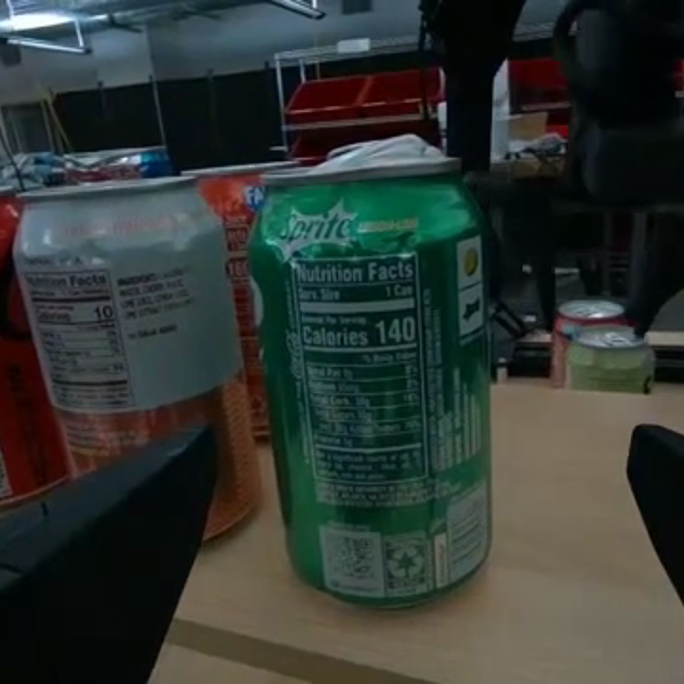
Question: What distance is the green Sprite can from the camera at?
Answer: 5.8 inches

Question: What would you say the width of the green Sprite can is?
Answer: 2.4 inches

